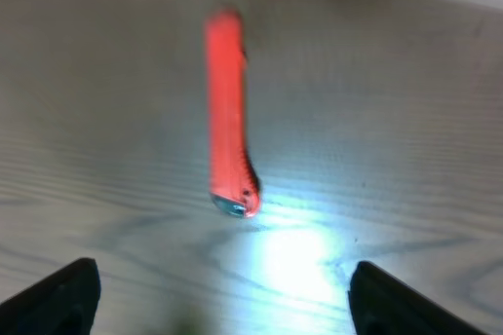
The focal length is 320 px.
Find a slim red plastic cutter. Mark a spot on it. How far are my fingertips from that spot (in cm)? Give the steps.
Where the fingertips would meet: pixel (219, 277), depth ≈ 9.5 cm
Slim red plastic cutter: pixel (234, 184), depth ≈ 24.0 cm
Forward = object depth - fingertip depth = 24.0 - 9.5 = 14.5 cm
Right of the fingertips ≈ 1.0 cm
Down from the fingertips ≈ -1.9 cm
Straight-line distance = √(forward² + right² + down²) = √(14.5² + 1.0² + (-1.9)²) = 14.7 cm
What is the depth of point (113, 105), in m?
0.256
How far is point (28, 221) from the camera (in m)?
0.309
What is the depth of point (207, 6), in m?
0.220
